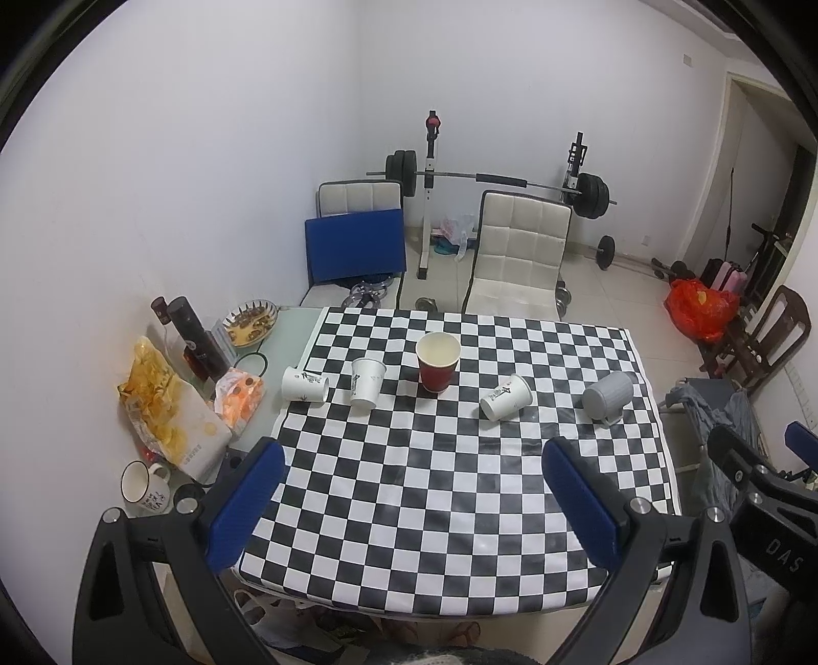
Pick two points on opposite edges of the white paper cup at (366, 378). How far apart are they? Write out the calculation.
Real size ≈ 9.8 cm
Edges: (361, 406), (370, 358)
Apparent size = sqrt((370 - 361)^2 + (406 - 358)^2) = 49 px
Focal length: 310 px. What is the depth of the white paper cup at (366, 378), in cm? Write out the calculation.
Depth = focal length * real size / apparent size = 310 * 9.8 / 49 = 62.0 cm
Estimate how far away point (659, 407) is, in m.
1.272
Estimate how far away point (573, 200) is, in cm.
176.3
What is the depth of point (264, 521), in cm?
46.1
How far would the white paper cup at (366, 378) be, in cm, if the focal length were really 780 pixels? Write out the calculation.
Depth = focal length * real size / apparent size = 780 * 9.8 / 49 = 156.0 cm
